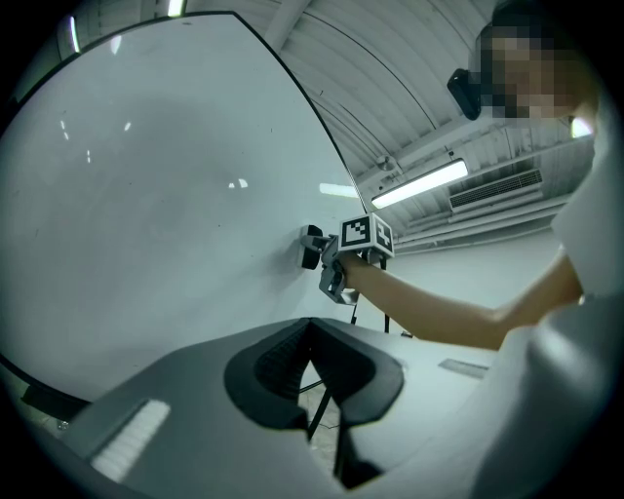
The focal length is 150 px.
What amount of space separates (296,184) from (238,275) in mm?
248

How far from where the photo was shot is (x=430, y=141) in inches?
37.95

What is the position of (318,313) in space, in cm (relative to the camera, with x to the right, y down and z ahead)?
(2.1, 20.2, 43.7)

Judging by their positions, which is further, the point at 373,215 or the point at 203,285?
the point at 373,215

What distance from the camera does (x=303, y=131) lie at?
35.4 cm

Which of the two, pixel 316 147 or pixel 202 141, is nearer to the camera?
pixel 202 141

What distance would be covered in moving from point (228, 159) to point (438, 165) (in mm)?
2022

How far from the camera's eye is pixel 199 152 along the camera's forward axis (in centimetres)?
16.8

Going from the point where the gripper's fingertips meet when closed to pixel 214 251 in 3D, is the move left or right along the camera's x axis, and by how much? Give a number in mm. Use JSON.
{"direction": "left", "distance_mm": 158}

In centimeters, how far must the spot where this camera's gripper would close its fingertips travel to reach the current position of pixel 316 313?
35.0

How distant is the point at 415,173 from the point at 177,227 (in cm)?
210.9

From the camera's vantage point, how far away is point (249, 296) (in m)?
0.253

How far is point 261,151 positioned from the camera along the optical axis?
0.848 feet

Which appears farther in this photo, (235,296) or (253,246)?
(253,246)

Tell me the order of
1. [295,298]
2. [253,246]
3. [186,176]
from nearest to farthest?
[186,176], [253,246], [295,298]

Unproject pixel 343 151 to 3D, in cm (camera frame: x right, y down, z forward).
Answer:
(38.8, -117.5, 156.8)

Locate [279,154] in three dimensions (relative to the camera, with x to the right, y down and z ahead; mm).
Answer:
(-72, -213, 295)

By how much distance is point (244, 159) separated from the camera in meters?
0.231

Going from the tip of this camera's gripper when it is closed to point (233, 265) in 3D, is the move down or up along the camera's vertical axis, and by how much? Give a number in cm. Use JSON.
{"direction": "up", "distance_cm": 2.5}

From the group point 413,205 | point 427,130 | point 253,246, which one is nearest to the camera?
point 253,246

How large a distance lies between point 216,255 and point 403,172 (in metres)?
1.775

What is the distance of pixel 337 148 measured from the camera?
508 millimetres

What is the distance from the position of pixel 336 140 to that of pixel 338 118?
27.2 centimetres

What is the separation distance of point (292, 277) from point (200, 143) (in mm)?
316

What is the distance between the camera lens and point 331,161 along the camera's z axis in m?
0.473

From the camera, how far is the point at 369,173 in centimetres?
162.7

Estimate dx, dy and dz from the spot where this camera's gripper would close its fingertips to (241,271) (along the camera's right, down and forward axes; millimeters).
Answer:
(-130, -14, 131)
